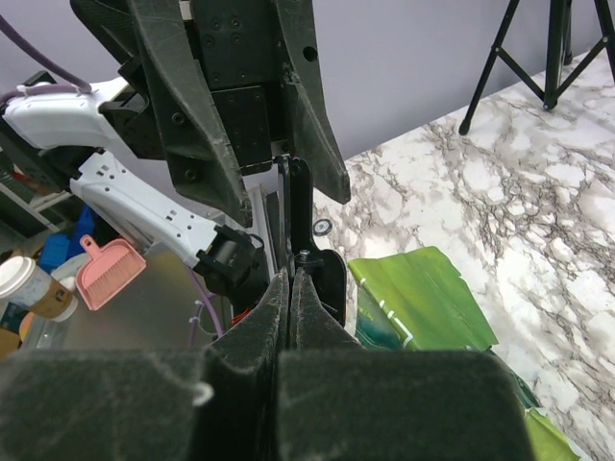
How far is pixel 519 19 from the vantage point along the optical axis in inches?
27.63

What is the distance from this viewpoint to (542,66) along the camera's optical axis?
77.5 cm

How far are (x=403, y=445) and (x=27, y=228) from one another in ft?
11.267

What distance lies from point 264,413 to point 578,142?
72.2 cm

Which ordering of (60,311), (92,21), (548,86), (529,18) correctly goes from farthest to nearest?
(60,311) > (529,18) > (548,86) > (92,21)

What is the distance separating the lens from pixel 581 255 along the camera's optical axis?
0.485 m

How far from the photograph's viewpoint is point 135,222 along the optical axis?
521mm

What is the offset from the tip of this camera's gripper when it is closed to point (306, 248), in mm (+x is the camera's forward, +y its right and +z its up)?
(10, 4, 13)

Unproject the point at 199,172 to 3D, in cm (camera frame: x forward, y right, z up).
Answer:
(20.1, -5.9, 3.2)

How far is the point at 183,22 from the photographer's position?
0.576 feet

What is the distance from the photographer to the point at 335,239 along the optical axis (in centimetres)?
66.7

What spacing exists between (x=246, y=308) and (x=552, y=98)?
2.087ft

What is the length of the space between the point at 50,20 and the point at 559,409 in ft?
2.779

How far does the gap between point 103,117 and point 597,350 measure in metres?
0.564

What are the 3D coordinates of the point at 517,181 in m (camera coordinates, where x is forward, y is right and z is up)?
(0.600, 0.332, 0.081)

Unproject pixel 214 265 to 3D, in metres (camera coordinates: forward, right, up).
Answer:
(0.529, -0.134, -0.046)

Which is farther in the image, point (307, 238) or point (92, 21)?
point (92, 21)

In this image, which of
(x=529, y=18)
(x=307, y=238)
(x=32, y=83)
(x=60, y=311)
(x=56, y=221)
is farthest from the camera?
(x=56, y=221)

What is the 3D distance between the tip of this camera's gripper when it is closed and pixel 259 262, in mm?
519

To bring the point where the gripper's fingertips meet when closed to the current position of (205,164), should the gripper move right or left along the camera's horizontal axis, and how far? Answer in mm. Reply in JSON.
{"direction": "left", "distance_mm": 48}

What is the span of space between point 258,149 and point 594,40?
87.3 centimetres

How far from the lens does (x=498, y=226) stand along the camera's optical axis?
0.561 meters

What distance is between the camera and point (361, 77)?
2.369 feet

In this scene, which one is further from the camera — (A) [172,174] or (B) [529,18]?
(B) [529,18]

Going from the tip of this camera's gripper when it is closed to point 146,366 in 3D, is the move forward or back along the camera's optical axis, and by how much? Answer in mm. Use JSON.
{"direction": "back", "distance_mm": 115}

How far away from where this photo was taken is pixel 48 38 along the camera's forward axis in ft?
1.913

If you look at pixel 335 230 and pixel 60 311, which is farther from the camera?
pixel 60 311
